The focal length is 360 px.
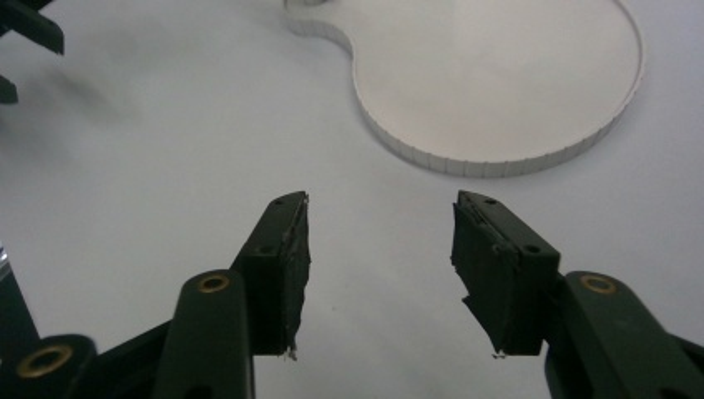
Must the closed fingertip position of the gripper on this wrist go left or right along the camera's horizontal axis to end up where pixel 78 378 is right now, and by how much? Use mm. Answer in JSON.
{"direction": "left", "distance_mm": 47}

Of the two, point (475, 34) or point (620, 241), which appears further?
point (475, 34)

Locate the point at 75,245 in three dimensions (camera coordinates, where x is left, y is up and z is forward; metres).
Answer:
(0.192, -0.032, 0.249)

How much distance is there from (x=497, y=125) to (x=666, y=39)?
11.9cm

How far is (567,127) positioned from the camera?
0.19 m

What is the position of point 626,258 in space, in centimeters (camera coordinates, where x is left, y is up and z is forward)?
(-12.9, -2.8, 16.8)

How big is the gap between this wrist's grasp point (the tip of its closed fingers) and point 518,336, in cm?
5.1

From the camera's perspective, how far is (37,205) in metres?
0.28

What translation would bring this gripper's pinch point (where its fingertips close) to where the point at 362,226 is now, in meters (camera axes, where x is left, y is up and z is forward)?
(0.002, -0.009, 0.092)

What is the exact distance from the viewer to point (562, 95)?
0.20 meters

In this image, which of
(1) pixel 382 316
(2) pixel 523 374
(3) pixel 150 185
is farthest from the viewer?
(3) pixel 150 185

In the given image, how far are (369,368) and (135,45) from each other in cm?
35.2

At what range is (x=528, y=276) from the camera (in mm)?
71

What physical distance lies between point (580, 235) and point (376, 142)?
12.2 centimetres

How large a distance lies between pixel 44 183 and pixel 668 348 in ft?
1.22

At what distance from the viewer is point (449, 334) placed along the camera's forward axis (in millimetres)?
171

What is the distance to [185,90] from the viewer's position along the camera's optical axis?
0.963 feet

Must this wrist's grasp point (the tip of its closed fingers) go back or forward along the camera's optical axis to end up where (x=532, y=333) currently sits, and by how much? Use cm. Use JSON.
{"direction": "back", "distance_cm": 3.8}

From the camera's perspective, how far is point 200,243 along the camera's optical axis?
8.87 inches

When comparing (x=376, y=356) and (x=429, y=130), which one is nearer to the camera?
(x=376, y=356)

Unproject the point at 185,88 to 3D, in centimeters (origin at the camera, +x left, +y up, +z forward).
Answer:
(13.6, 9.0, 29.4)

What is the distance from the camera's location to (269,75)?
278 millimetres

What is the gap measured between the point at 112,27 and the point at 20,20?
117 mm

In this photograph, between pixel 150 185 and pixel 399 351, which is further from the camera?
pixel 150 185

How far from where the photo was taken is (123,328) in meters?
0.21

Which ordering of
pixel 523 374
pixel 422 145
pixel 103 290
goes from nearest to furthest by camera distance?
pixel 523 374 → pixel 422 145 → pixel 103 290

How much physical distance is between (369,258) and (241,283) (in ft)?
0.44
